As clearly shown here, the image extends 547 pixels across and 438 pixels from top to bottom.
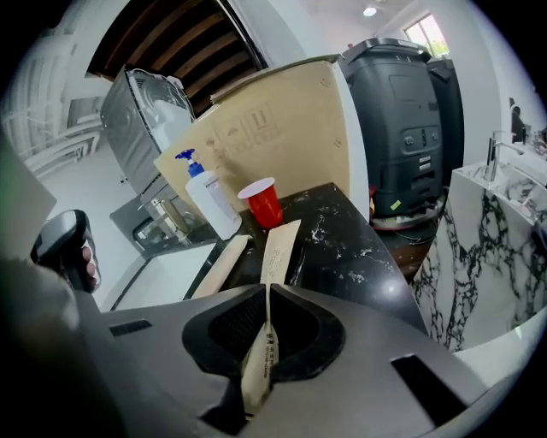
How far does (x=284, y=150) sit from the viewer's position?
256 millimetres

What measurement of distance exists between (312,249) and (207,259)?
0.687ft

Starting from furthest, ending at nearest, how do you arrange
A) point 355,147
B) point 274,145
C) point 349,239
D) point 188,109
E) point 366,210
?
point 188,109, point 366,210, point 355,147, point 274,145, point 349,239

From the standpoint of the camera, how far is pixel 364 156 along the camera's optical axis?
1.313ft

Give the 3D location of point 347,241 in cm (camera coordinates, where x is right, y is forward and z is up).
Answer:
(9.9, 15.9, -3.2)

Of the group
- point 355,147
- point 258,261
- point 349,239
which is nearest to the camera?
point 349,239

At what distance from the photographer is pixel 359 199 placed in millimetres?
504

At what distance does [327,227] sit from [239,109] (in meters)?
0.271

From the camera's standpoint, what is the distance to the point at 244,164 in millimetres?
281

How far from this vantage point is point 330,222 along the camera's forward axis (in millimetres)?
196

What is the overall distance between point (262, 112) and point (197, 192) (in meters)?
0.200

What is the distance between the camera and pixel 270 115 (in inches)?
8.23

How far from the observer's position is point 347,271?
12.9 cm

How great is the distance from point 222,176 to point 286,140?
0.579 feet

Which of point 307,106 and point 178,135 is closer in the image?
point 307,106

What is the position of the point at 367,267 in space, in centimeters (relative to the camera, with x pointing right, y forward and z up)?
(10.5, 12.2, -5.5)

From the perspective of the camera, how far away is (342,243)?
0.525 feet

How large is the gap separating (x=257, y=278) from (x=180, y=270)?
21.1 centimetres

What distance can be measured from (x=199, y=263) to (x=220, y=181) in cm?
20.3

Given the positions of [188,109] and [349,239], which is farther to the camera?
[188,109]

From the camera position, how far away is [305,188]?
315mm

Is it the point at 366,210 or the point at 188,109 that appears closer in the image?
the point at 366,210

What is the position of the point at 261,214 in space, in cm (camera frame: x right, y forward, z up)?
(-2.1, 23.1, 0.7)
